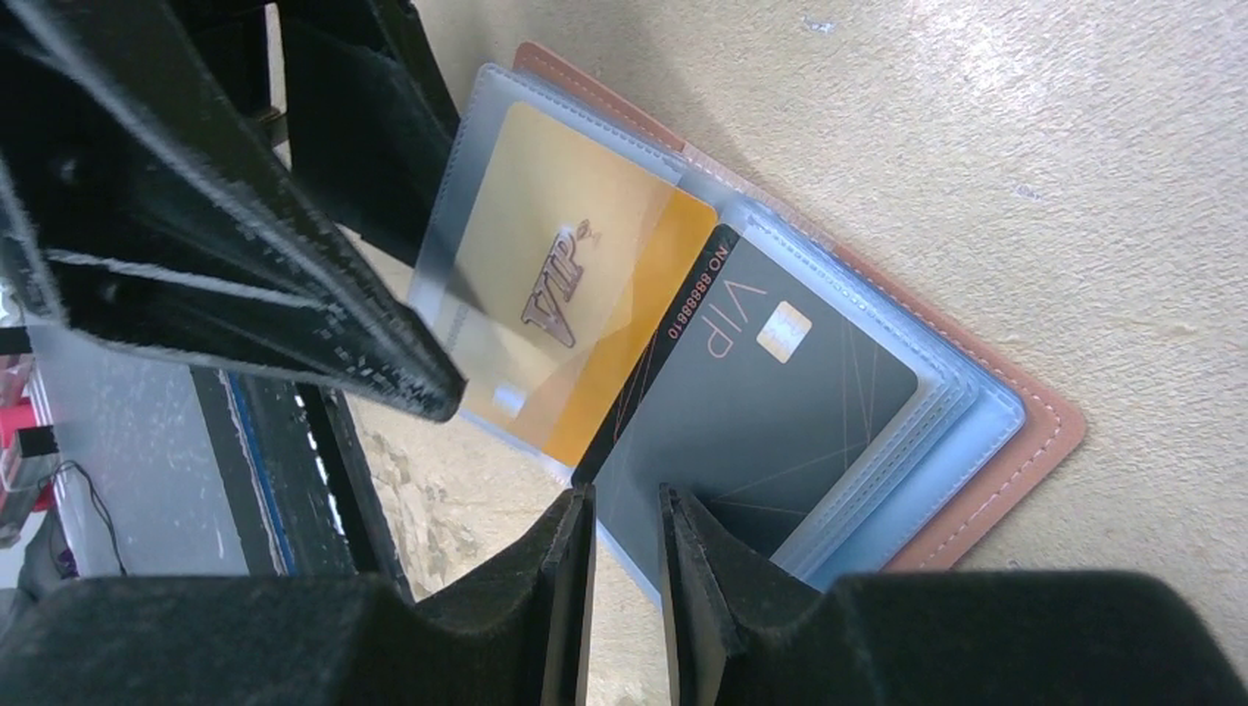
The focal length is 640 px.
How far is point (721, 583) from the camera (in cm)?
8.4
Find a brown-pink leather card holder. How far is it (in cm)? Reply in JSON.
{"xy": [1047, 440], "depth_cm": 11.8}
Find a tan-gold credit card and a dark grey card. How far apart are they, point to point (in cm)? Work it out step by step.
Tan-gold credit card: pixel (586, 234), depth ~ 15.3 cm
Dark grey card: pixel (764, 408), depth ~ 14.0 cm
Offset across the image ~ 5.7 cm
Depth offset = 15.3 - 14.0 = 1.3 cm
Distance = sqrt(offset across the image**2 + depth offset**2) = sqrt(5.7**2 + 1.3**2) = 5.8 cm
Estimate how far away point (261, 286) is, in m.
0.128
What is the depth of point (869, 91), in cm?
13.0
